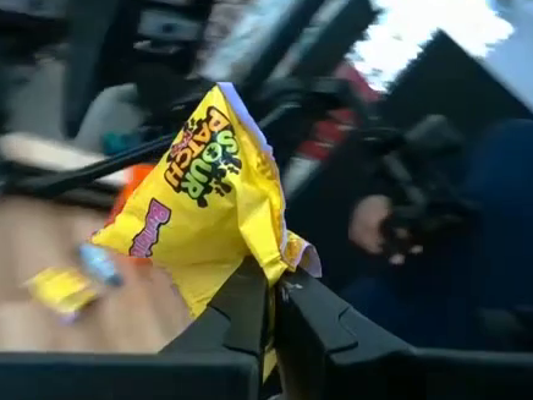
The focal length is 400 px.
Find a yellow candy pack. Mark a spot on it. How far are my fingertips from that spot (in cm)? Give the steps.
Where the fingertips would meet: at (270, 277), depth: about 11.0 cm
Yellow candy pack: at (208, 192), depth: about 10.4 cm
Forward = object depth - fingertip depth = 10.4 - 11.0 = -0.6 cm
Right of the fingertips: about -1.7 cm
Down from the fingertips: about -2.3 cm
Total distance = sqrt(forward^2 + right^2 + down^2) = sqrt((-0.6)^2 + (-1.7)^2 + (-2.3)^2) = 2.9 cm
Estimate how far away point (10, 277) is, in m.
0.493
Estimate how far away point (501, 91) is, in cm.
157.2
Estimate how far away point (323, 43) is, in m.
2.102
